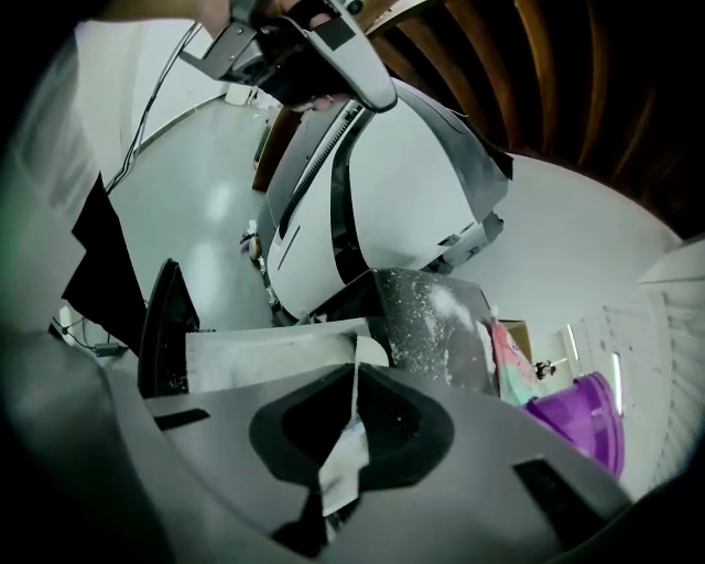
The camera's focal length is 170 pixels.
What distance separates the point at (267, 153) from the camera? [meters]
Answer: Roughly 0.974 m from the viewpoint.
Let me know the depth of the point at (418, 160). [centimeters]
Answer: The point at (418, 160) sits about 26.3 cm away.
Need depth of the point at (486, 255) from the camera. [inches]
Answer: 44.6 in or so.
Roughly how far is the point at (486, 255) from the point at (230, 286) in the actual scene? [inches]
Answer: It's about 69.8 in.
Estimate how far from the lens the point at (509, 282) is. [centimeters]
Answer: About 101.5 cm.
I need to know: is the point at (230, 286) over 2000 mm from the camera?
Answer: No.
